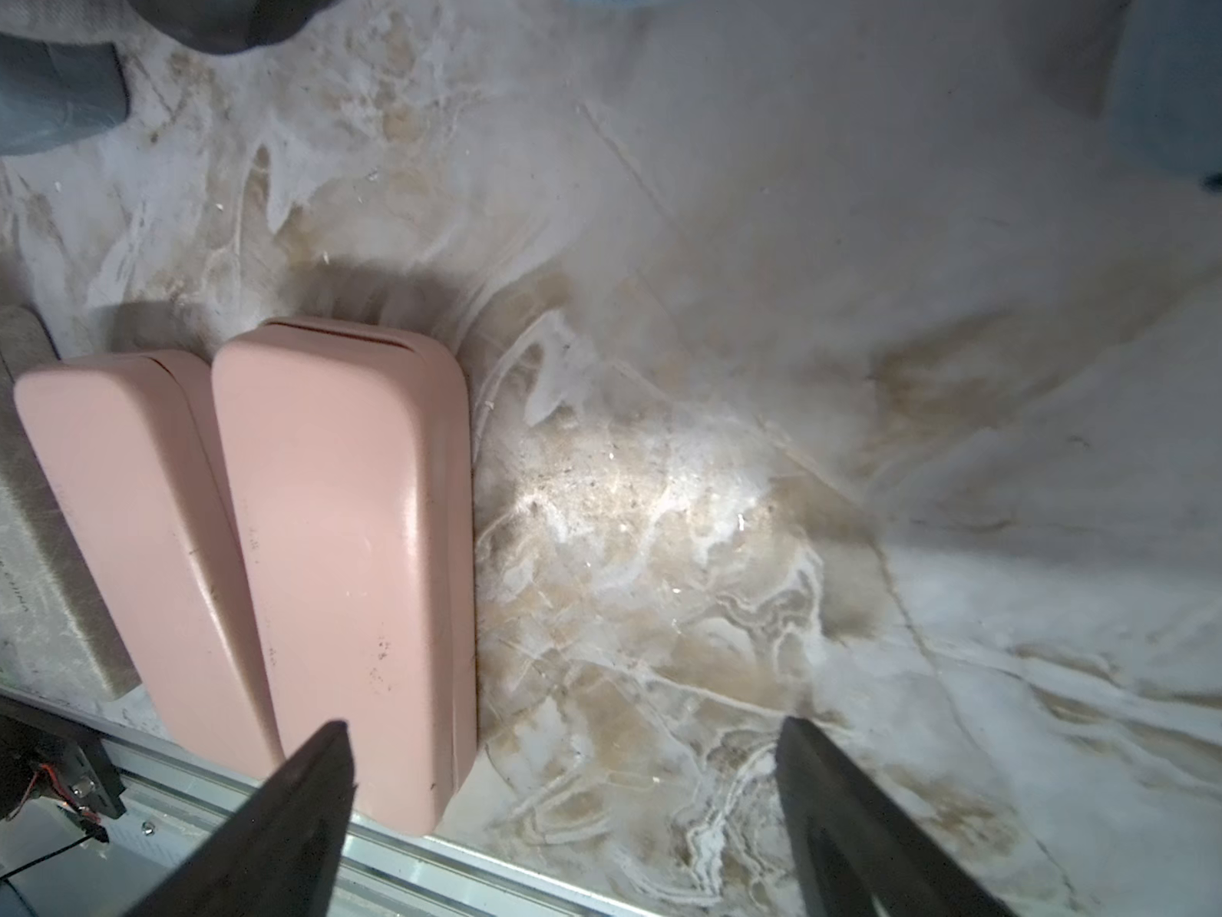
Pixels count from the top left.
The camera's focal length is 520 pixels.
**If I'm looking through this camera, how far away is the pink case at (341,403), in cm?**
12.6 cm.

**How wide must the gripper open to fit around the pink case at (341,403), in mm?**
69 mm.

